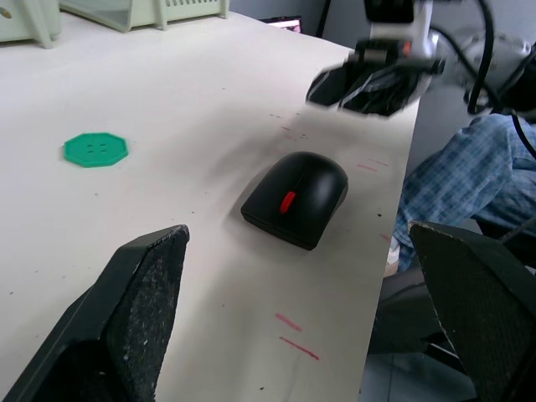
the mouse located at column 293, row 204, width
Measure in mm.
57 mm
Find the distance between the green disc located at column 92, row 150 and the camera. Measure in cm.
26.0 cm
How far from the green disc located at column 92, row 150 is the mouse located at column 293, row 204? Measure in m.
0.166 m
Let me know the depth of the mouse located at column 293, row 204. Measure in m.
0.227 m
